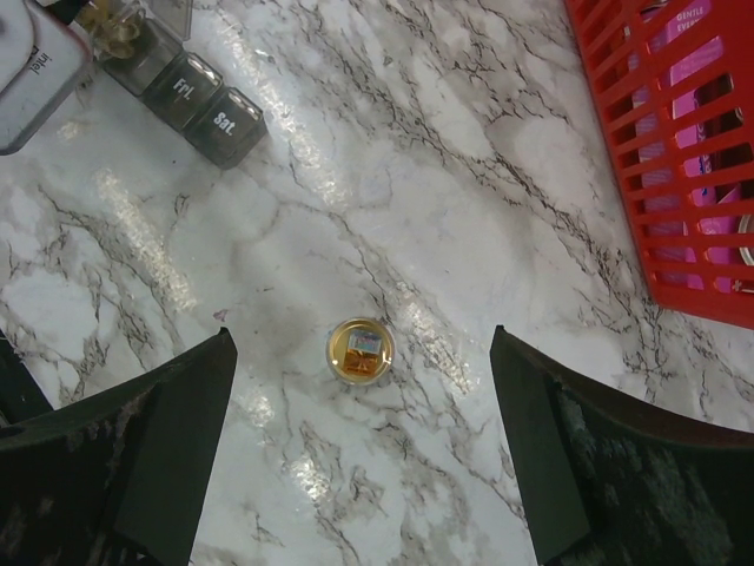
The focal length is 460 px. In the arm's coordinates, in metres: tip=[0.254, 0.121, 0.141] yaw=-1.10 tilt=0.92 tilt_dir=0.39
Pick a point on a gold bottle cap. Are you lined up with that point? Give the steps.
Gold bottle cap: at (359, 347)
Where the gripper would land if it went straight down: (349, 329)
Offset right in the picture ≈ 0.006 m
Offset up in the picture ≈ -0.011 m
Picture right, in the arm's axes = (cos(yaw), sin(yaw)) = (cos(-1.10), sin(-1.10)) = (0.454, -0.891)
Picture up, in the arm's axes = (-sin(yaw), cos(yaw)) = (0.891, 0.454)
Move = offset right · picture right + offset up · picture up = 0.006 · (0.454, -0.891) + (-0.011) · (0.891, 0.454) = (-0.007, -0.010) m
New position = tip + move = (0.254, 0.121) + (-0.007, -0.010) = (0.247, 0.111) m
Length of the move = √((-0.007)² + (-0.010)²) = 0.012 m
Lined up (within 0.02 m)? 0.012 < 0.02, so yes
